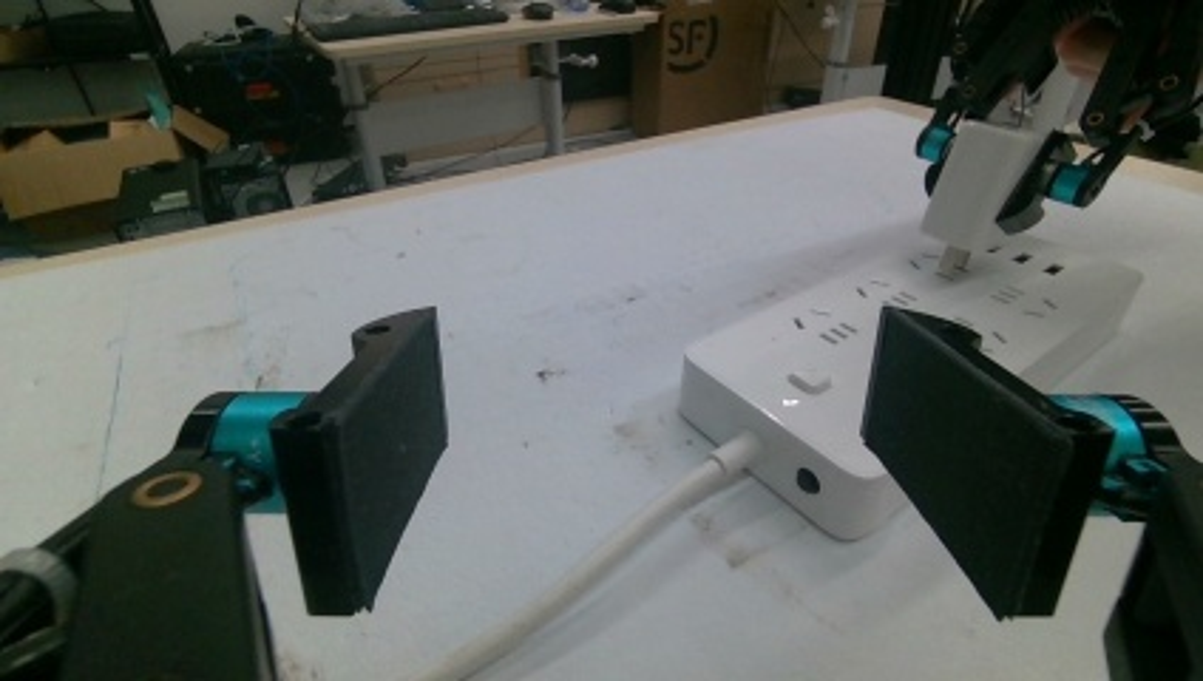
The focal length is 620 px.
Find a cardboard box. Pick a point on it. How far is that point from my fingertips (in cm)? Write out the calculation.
Where the fingertips would meet: at (654, 381), depth ≈ 11.4 cm
Cardboard box: at (707, 58), depth ≈ 265.0 cm
Ahead = object depth - fingertip depth = 265.0 - 11.4 = 253.6 cm
Right of the fingertips ≈ 44.6 cm
Down from the fingertips ≈ -122.7 cm
Straight-line distance = √(ahead² + right² + down²) = √(253.6² + 44.6² + (-122.7)²) = 285.2 cm
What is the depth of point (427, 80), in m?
2.30
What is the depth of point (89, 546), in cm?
5.3
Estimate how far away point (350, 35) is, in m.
1.34
